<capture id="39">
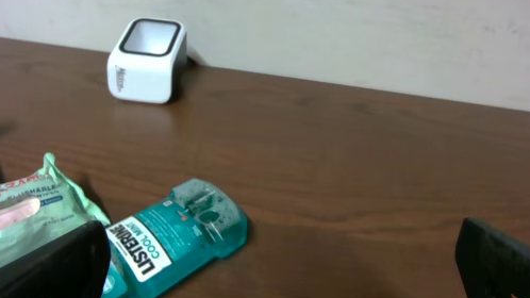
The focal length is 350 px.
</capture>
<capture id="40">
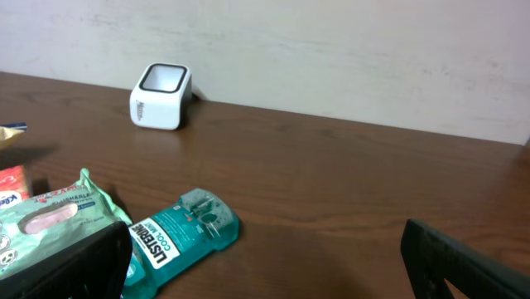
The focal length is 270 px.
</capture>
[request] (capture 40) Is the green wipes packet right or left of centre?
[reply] left
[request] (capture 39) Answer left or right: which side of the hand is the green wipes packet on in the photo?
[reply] left
